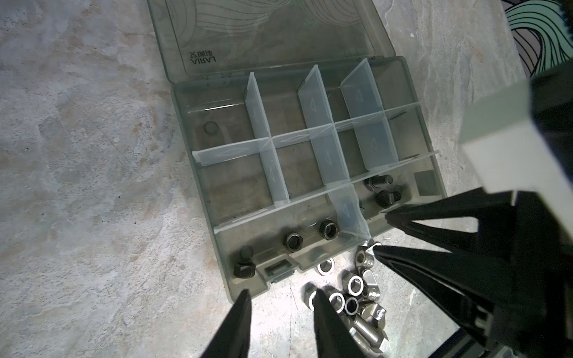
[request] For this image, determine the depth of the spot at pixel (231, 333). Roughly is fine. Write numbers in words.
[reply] Sixty-seven millimetres
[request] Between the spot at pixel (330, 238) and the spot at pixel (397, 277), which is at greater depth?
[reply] The spot at pixel (397, 277)
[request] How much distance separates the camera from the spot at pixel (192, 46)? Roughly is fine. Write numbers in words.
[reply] Two hundred twenty-two millimetres
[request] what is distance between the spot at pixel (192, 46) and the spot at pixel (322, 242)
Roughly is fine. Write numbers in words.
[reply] Two hundred sixty-three millimetres
